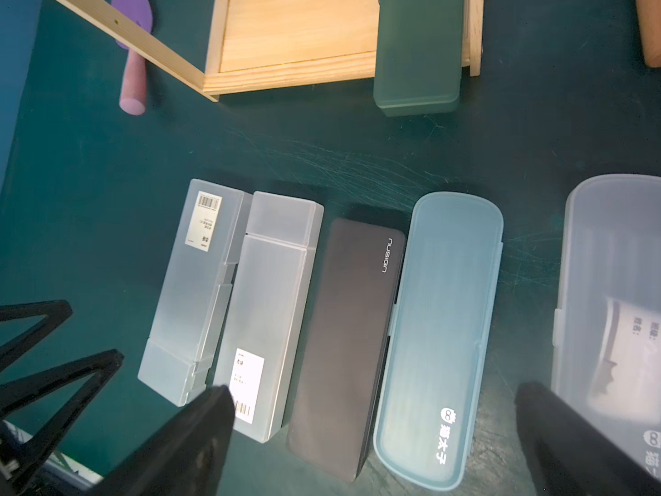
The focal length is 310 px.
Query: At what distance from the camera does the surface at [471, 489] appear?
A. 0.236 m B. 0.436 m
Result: A
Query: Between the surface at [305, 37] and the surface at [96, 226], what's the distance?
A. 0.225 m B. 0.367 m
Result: B
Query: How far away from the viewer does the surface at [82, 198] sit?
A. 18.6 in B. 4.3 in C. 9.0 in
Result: A
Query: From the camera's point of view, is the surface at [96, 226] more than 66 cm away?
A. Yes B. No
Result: B
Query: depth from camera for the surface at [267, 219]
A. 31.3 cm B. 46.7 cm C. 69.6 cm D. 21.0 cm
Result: A
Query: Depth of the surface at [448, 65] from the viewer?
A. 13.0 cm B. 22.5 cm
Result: B
